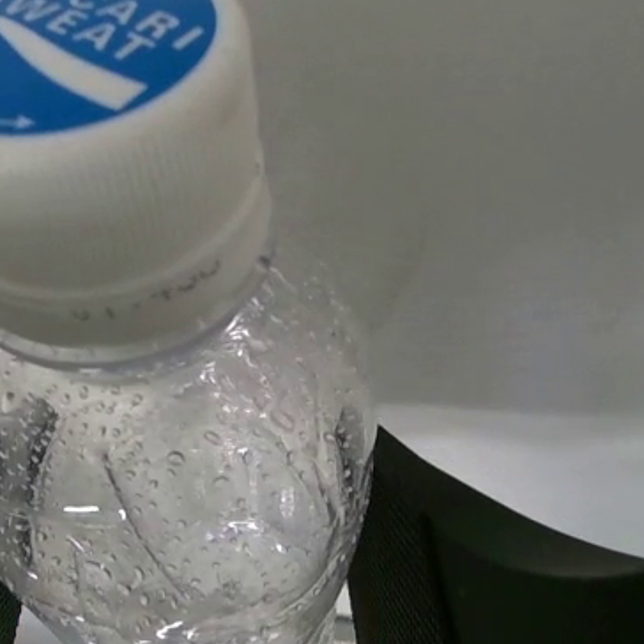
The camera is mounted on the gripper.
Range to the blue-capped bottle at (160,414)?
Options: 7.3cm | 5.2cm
7.3cm
